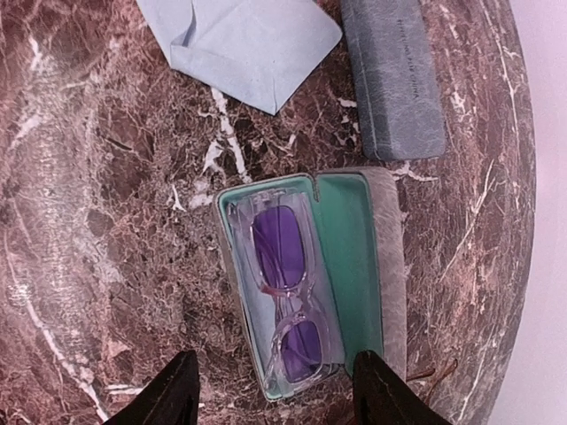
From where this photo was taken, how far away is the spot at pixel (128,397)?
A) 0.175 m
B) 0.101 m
A) 0.175 m
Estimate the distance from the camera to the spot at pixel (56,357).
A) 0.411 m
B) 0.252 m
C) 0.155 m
C) 0.155 m
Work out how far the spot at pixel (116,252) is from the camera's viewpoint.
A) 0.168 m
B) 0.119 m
A) 0.168 m
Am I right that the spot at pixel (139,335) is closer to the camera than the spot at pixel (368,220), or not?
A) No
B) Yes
A) No
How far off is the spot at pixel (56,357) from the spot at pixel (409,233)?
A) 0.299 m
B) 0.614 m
A) 0.299 m
